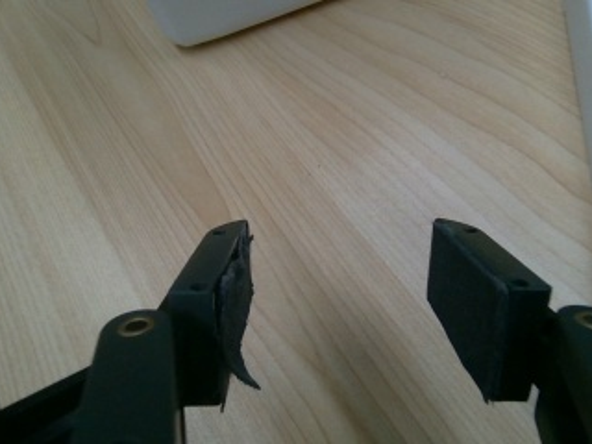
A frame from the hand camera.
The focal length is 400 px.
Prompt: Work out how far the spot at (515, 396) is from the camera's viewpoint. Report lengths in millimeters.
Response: 73 millimeters

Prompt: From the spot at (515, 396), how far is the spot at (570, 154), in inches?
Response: 4.4 inches

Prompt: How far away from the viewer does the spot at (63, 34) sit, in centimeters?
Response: 21.7 centimeters

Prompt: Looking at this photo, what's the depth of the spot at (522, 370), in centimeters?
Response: 7.2 centimeters

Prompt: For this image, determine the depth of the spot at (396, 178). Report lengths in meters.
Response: 0.151 meters

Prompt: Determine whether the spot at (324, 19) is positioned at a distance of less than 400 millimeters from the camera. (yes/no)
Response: Yes

